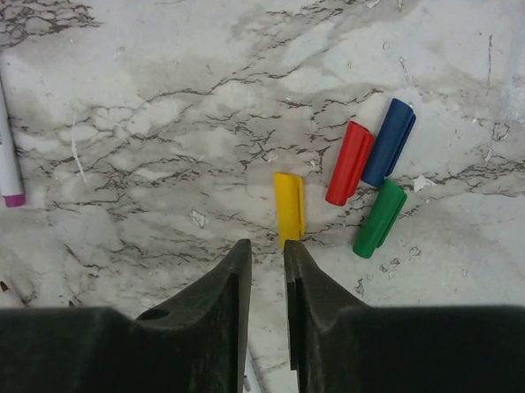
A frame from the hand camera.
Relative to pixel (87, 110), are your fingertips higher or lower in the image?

In the image, the fingertips appear lower than pixel (87, 110).

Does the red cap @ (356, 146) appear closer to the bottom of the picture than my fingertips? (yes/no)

No.

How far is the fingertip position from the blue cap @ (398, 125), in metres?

Around 0.082 m to the blue cap @ (398, 125).

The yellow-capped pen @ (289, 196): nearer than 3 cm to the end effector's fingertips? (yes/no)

No.

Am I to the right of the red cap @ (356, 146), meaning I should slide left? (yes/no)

No.

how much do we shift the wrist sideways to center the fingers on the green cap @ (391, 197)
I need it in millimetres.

Best guess: 60 mm right.

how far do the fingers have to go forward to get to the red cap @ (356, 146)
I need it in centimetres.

4.5 cm along the approach axis.

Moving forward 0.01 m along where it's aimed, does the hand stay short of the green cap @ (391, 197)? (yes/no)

Yes.

